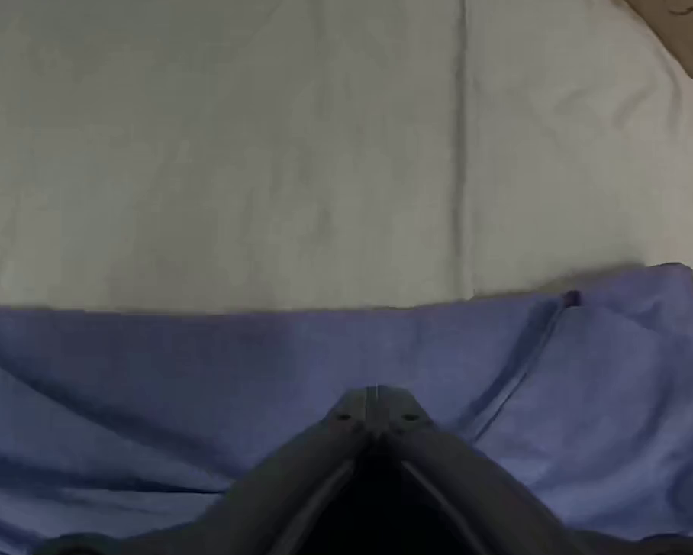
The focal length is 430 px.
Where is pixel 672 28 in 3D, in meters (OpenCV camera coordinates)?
(0.503, -0.366, 0.459)

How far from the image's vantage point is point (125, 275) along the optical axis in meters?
0.251

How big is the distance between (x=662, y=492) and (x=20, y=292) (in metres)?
0.413

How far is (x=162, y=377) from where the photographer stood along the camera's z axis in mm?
220

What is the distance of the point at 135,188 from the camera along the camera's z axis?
28.2 cm

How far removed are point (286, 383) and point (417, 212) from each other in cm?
14.1

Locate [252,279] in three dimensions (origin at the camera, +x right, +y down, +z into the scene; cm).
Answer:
(-5.6, 0.2, 25.6)

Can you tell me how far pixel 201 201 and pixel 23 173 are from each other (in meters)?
0.168

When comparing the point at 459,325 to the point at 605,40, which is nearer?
the point at 459,325

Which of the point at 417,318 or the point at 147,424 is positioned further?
the point at 417,318

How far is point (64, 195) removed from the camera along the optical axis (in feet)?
0.906

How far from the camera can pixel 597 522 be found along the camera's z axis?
0.186 metres

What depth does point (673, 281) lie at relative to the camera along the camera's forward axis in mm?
239

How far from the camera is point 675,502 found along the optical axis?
7.28 inches

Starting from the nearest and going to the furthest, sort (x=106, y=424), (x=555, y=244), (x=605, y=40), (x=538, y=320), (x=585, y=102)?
(x=106, y=424) → (x=538, y=320) → (x=555, y=244) → (x=585, y=102) → (x=605, y=40)

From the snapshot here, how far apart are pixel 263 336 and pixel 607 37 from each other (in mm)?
571

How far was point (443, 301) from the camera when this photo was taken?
10.00 inches

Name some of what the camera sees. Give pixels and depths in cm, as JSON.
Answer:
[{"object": "shirt", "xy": [121, 386], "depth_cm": 21.6}]
